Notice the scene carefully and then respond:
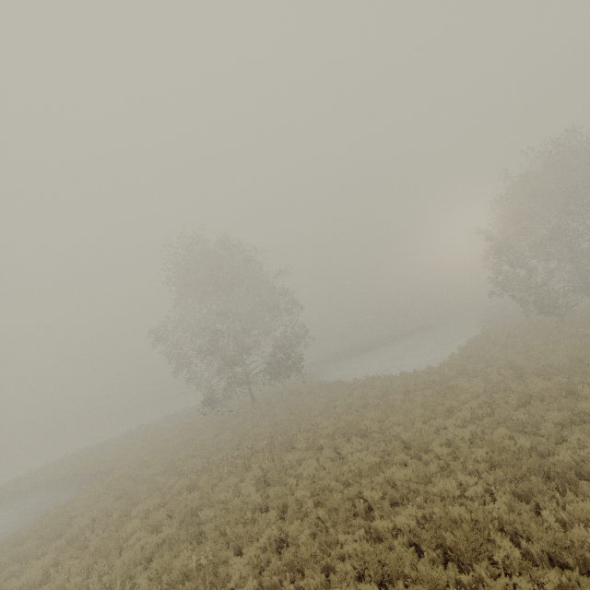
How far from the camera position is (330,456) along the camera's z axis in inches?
489

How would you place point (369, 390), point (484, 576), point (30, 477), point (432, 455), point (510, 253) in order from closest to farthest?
point (484, 576)
point (432, 455)
point (369, 390)
point (510, 253)
point (30, 477)

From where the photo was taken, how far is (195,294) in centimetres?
2798

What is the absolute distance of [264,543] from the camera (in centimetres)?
827

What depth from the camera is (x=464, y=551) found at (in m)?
5.78

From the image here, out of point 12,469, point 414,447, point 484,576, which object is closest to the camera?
point 484,576

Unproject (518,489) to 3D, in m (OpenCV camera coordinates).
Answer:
(5.71, 4.96, 7.54)

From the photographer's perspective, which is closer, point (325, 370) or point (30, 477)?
point (30, 477)

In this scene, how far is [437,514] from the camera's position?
7367 millimetres

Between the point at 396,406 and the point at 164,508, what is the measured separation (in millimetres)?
11797

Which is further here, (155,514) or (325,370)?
(325,370)

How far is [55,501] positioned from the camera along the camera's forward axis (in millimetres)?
18922

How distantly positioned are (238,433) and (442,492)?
1541 cm

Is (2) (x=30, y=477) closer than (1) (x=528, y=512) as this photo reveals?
No

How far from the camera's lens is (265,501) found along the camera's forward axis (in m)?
10.5

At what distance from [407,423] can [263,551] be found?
305 inches

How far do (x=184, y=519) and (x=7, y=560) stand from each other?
817cm

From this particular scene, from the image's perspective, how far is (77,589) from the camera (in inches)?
345

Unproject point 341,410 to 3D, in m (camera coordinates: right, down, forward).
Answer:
(2.90, 7.21, 18.38)

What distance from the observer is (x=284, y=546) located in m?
8.31

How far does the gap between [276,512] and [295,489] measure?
138 centimetres

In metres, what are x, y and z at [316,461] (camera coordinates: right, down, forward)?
(0.91, 6.96, 12.34)
